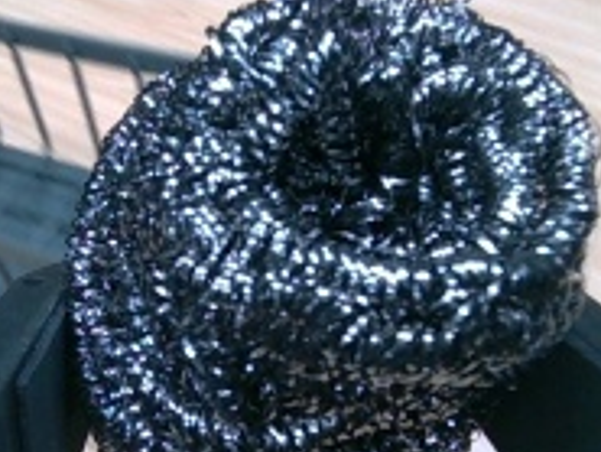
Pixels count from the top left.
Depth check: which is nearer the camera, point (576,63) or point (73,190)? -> point (73,190)
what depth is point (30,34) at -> about 24.8 cm
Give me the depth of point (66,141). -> about 36.6 cm
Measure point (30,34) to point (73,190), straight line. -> about 6.7 cm
